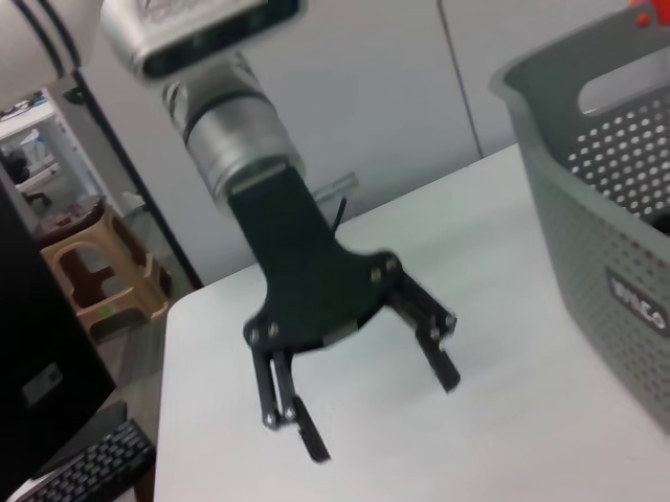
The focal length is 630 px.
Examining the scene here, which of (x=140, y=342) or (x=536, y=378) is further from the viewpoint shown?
(x=140, y=342)

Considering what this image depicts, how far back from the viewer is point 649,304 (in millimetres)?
313

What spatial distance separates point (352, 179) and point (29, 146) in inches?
157.43

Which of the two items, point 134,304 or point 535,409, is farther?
point 134,304

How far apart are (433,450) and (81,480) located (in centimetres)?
58.5

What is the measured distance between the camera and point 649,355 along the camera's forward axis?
0.338m

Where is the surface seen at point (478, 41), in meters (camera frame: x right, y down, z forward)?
(0.154, -0.240, 0.716)

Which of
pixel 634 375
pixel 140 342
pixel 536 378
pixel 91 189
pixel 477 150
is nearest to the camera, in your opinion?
pixel 634 375

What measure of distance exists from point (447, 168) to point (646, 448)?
0.472m

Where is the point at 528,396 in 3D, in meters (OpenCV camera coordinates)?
(0.127, 0.097, 0.434)

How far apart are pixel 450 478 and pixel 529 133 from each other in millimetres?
218

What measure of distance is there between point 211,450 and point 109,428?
45.3 cm

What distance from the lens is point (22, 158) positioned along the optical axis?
415.9cm

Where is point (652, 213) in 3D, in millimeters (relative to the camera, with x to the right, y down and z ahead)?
(244, -32, 502)

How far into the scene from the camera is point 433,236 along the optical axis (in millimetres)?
656

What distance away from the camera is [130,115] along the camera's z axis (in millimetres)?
711

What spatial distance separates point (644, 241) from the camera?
277 mm

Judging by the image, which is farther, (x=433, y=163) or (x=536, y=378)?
(x=433, y=163)

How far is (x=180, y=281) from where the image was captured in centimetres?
244.5

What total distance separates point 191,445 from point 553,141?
37.1 centimetres

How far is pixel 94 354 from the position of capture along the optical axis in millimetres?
828

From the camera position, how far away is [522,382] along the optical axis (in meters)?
0.446

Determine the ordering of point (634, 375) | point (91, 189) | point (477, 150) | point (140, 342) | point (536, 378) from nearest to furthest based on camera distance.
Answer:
point (634, 375) < point (536, 378) < point (477, 150) < point (140, 342) < point (91, 189)
